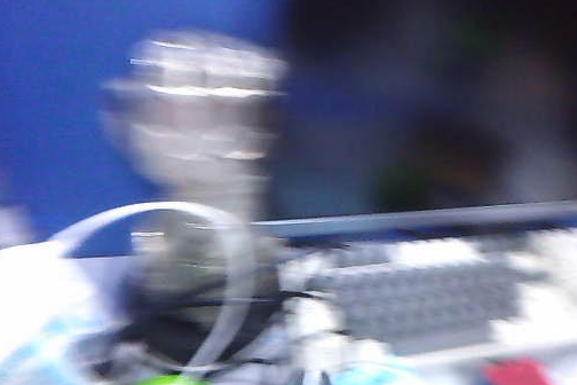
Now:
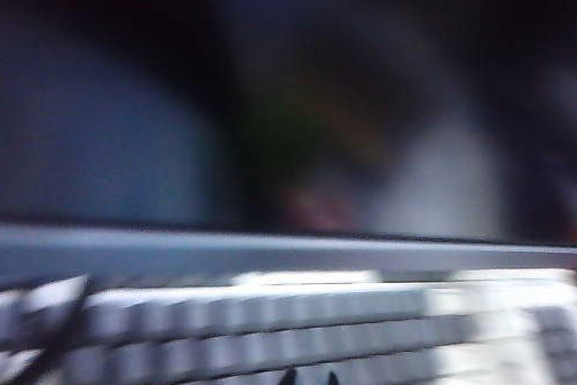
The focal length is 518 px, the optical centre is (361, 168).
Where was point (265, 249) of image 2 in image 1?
[376, 212]
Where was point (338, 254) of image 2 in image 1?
[403, 212]
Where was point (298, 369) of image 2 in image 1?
[429, 293]
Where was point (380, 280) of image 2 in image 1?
[475, 251]
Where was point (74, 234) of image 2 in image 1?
[326, 211]
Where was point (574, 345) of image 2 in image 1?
out of view
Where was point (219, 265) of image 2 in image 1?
[364, 219]
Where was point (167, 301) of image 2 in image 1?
[361, 267]
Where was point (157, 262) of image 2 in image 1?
[347, 219]
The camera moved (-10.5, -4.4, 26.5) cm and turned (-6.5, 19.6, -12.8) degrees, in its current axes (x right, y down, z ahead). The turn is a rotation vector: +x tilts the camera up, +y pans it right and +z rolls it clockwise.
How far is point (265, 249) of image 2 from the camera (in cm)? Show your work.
Same point in image 1: (376, 212)
Lens distortion: small
With the camera's turn undone = (376, 212) rotated by (6.5, -19.6, 12.8) degrees = (191, 136)
Disparity in y = 136 - 249 = -113 px
Pixels from centre = 136 - 168 = -32 px
Depth = (focal length × move down - pixels from centre × move ahead) / disparity = (518 × (-4.4) - (-32) × 26.5) / (-113) = (-2279.2 - (-848)) / (-113) = -1431.2 / (-113) = 12.7 cm
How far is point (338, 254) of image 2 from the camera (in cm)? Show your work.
Same point in image 1: (403, 212)
Lens distortion: small
With the camera's turn undone = (403, 212) rotated by (6.5, -19.6, 12.8) degrees = (219, 142)
Disparity in x = 219 - 338 = -119 px
Pixels from centre = 219 - 361 = -142 px
Depth = (focal length × move right - pixels from centre × move ahead) / disparity = (518 × (-10.5) - (-142) × 26.5) / (-119) = (-5439 - (-3763)) / (-119) = -1676 / (-119) = 14.1 cm
